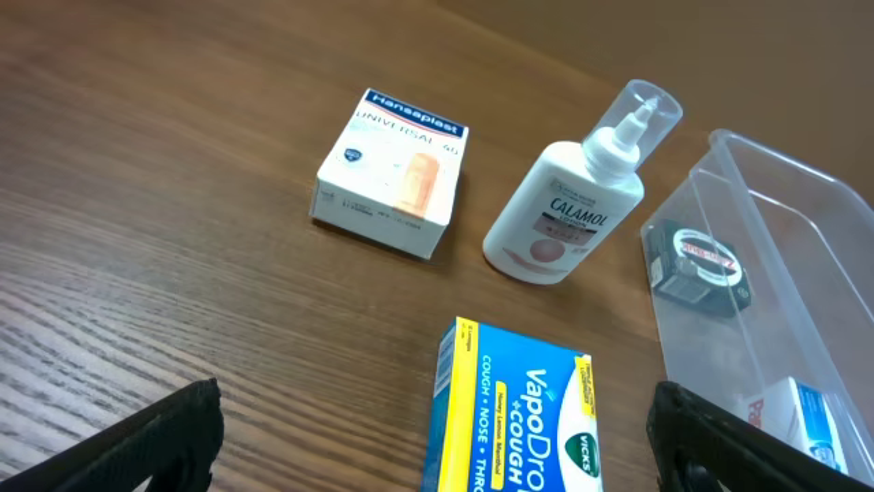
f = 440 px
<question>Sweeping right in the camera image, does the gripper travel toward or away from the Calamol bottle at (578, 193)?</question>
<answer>Toward.</answer>
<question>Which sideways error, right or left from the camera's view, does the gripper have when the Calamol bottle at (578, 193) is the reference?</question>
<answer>Left.</answer>
